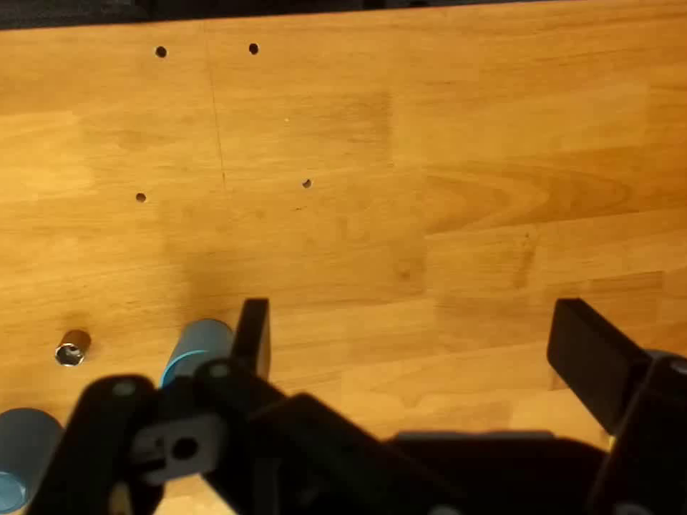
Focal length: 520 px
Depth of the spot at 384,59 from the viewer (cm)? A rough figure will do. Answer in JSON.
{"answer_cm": 49}
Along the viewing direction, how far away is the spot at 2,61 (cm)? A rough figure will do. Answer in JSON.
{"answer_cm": 43}
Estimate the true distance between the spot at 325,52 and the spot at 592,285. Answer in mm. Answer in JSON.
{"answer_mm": 398}
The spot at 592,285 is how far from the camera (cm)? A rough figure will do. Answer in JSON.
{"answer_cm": 62}
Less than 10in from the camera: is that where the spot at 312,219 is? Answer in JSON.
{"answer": false}
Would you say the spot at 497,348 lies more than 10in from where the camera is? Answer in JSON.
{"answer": true}
